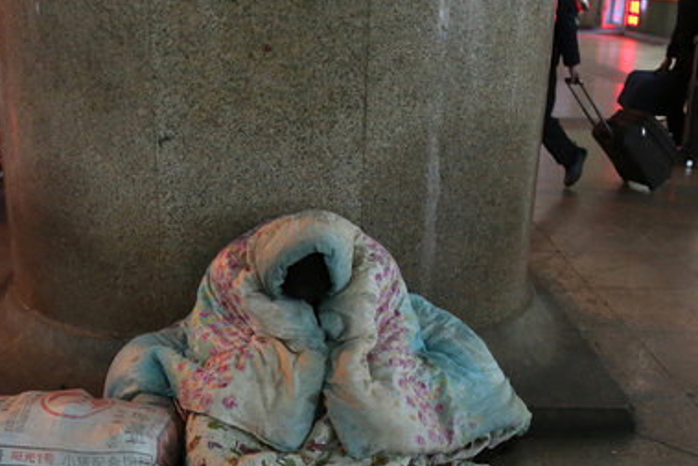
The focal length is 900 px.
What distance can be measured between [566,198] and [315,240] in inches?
195

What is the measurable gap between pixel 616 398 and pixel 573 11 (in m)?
4.37

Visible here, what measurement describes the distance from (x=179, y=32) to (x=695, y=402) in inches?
101

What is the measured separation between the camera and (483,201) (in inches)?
148

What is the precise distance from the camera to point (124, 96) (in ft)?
10.7

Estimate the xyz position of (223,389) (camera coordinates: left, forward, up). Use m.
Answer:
(0.40, 2.78, -0.49)

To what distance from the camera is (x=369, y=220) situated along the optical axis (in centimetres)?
350

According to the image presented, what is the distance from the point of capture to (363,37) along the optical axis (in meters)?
3.29

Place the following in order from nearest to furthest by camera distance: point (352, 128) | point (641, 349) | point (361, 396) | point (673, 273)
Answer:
point (361, 396) → point (352, 128) → point (641, 349) → point (673, 273)

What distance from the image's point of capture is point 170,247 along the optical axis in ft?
11.3

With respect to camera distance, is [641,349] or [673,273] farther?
[673,273]

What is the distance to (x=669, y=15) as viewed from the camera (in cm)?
2338

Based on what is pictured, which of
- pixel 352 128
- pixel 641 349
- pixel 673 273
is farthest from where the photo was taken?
pixel 673 273

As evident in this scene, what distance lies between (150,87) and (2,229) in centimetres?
348

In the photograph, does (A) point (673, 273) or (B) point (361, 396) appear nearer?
(B) point (361, 396)

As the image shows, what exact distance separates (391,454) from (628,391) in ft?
5.12

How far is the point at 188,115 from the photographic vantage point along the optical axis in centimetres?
327

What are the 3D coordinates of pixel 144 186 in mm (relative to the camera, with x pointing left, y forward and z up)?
(779, 3369, 173)

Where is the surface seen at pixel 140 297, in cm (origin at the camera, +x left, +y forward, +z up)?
(83, 351, -26)

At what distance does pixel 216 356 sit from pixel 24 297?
1.36 meters

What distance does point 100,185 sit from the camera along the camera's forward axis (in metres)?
3.41

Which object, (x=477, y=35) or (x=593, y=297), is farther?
(x=593, y=297)

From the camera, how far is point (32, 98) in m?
3.43
